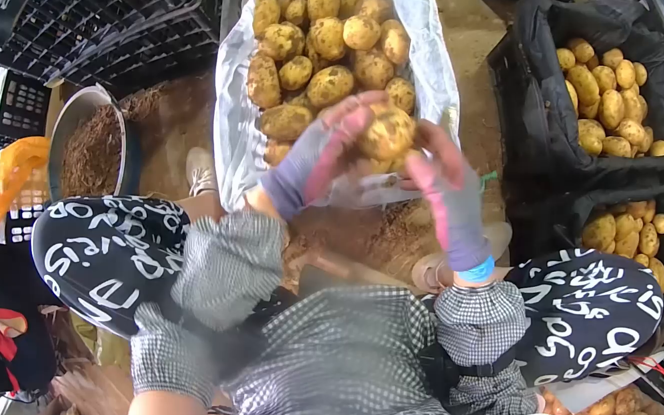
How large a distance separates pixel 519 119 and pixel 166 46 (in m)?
0.807

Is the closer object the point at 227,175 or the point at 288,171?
the point at 288,171

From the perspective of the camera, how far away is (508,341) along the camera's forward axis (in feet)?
0.925

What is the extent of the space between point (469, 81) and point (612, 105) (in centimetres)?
37.2

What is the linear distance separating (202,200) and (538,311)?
0.632 meters

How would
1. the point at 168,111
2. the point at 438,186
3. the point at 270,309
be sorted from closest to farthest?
1. the point at 438,186
2. the point at 270,309
3. the point at 168,111

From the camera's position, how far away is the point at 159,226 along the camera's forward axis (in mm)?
410

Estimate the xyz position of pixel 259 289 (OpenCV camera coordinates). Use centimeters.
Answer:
(-7.8, 8.7, 31.2)

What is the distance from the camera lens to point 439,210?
11.93 inches

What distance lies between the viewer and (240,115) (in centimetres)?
47.4

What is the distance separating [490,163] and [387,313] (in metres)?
0.481

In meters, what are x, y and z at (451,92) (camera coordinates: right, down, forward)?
(0.170, -0.165, 0.398)

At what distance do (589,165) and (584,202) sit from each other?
2.54 inches

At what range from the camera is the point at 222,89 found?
430 millimetres

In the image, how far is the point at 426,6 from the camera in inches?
15.62

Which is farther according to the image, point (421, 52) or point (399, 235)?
point (399, 235)

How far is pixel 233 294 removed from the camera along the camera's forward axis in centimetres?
28.3

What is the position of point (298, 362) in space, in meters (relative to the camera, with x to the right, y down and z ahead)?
(-0.045, 0.190, 0.346)

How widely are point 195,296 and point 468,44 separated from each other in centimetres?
81.7

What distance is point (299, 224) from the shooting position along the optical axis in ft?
2.372

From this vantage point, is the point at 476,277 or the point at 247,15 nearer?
the point at 476,277

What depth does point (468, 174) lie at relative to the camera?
1.022 feet

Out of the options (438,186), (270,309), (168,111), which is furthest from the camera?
(168,111)
